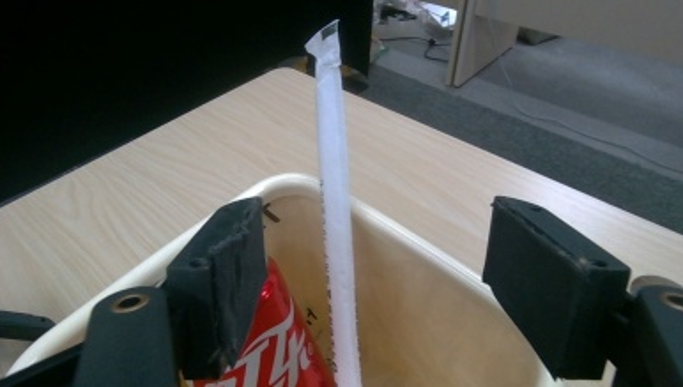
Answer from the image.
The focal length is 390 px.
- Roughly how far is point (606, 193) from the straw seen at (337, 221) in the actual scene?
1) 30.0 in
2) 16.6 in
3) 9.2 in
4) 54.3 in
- 4
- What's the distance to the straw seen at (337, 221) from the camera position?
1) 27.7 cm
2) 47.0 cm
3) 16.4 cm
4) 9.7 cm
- 3
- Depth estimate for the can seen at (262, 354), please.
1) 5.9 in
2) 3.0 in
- 1
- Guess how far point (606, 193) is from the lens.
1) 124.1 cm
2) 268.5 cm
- 1
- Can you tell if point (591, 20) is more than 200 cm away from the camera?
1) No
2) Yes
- 1
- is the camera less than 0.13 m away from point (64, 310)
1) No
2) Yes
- 1
